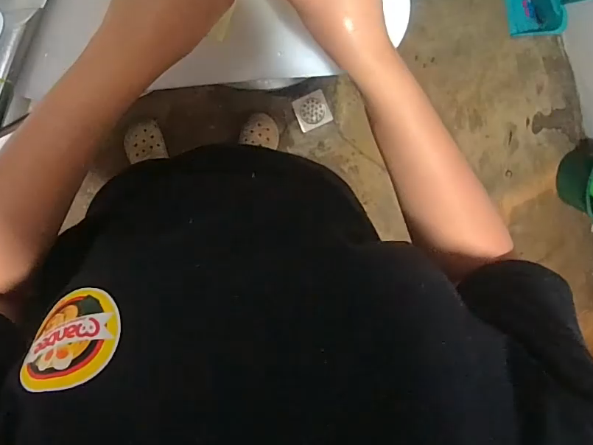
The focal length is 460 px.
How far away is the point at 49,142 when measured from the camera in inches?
9.39

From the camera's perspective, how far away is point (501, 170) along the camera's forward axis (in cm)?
150.8

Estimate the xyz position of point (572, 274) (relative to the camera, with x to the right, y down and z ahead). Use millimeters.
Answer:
(1231, 259, 1739)

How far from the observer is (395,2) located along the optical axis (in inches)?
14.31

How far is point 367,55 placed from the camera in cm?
28.2

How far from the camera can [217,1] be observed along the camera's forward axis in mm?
251

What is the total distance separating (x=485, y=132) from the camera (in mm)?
1454

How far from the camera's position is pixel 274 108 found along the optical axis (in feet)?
4.157

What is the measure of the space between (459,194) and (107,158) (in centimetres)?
107.5

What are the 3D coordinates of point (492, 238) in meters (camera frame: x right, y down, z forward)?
(0.151, 0.015, 0.328)

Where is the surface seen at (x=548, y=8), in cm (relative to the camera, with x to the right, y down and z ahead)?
(92.4, -70.4, 129.8)

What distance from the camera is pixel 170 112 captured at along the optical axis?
3.971ft

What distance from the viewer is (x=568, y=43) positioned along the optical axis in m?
1.404

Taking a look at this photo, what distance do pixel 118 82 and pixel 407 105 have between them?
189 mm
